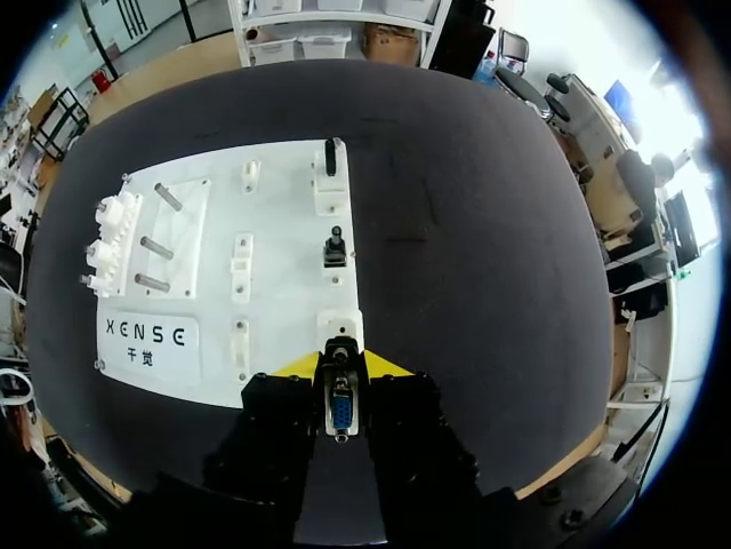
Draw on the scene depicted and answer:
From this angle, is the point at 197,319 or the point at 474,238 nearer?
the point at 197,319

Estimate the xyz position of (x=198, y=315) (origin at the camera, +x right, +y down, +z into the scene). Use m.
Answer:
(-0.131, 0.041, 0.173)

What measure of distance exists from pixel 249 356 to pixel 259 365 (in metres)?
0.01

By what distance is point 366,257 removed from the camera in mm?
208

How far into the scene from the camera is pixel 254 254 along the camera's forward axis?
19.2 centimetres

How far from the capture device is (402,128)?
255 mm

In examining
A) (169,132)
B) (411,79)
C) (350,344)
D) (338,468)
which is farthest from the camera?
(411,79)

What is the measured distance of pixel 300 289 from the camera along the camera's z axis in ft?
0.62

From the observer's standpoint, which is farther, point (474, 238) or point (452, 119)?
point (452, 119)

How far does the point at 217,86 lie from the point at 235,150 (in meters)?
0.19

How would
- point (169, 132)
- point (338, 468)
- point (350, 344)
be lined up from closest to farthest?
point (350, 344), point (338, 468), point (169, 132)

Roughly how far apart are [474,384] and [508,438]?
0.323ft

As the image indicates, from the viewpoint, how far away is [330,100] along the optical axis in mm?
259

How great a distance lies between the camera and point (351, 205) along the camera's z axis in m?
0.22

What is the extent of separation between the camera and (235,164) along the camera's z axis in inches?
8.39

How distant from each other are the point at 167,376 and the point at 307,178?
8.99 inches

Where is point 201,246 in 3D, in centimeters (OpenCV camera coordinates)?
(-13.6, -1.9, 18.8)

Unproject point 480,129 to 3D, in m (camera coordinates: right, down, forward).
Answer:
(0.187, -0.202, 0.277)

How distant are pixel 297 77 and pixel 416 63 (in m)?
1.35

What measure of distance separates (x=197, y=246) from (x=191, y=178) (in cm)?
8.5

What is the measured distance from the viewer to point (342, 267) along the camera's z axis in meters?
0.18

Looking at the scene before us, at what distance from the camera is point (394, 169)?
9.29 inches

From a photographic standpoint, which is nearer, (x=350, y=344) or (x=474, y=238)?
(x=350, y=344)
